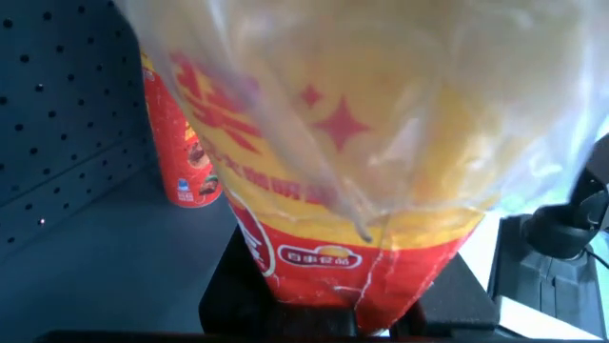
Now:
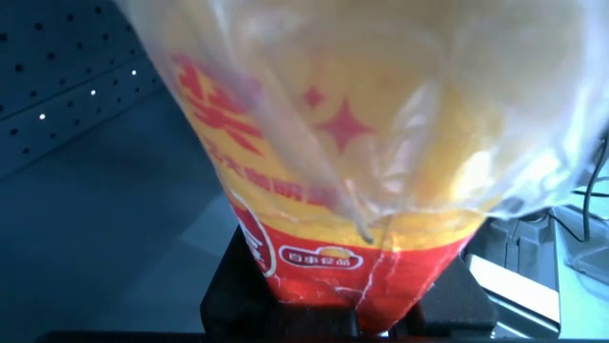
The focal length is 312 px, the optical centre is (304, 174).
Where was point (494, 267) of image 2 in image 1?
[525, 308]
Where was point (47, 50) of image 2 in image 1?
[87, 119]
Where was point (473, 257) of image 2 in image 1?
[503, 299]
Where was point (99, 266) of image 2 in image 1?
[123, 311]
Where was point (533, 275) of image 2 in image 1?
[575, 323]
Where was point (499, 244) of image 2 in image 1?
[532, 284]
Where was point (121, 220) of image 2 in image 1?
[144, 267]
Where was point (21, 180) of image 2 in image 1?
[61, 231]
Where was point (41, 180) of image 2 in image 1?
[78, 231]
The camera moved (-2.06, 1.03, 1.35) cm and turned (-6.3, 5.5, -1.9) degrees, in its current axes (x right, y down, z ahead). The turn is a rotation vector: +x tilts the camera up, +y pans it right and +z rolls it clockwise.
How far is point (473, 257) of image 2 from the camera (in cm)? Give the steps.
Match in image 1: (503, 299)
Lens distortion: small
Without the rotation = (503, 299) rotated by (6.3, -5.5, 1.9) degrees = (454, 261)
Disparity in x = 454 - 473 = -19 px
Pixels from centre = 454 - 304 = 150 px
Depth = (focal length * move right - pixels from centre * move ahead) / disparity = (312 * (-2.06) - 150 * 1.35) / (-19) = (-642.72 - 202.5) / (-19) = -845.22 / (-19) = 44.5 cm
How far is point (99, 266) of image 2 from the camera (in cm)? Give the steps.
Match in image 1: (123, 311)
Lens distortion: small
Without the rotation = (123, 311) rotated by (6.3, -5.5, 1.9) degrees = (85, 272)
Disparity in x = 85 - 99 = -14 px
Pixels from centre = 85 - 304 = -219 px
Depth = (focal length * move right - pixels from centre * move ahead) / disparity = (312 * (-2.06) - (-219) * 1.35) / (-14) = (-642.72 - (-295.65)) / (-14) = -347.07 / (-14) = 24.8 cm
